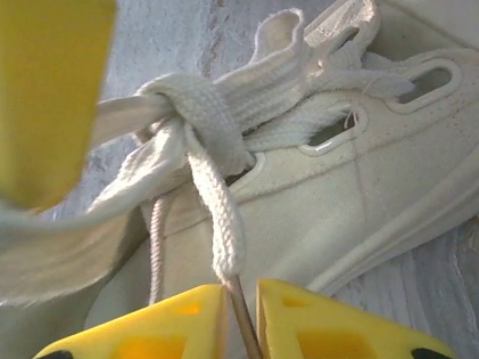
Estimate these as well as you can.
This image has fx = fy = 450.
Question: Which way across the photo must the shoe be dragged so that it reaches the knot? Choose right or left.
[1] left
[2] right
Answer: 1

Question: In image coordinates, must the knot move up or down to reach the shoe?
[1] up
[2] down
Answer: 2

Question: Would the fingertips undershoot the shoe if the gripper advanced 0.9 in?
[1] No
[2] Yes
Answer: 2

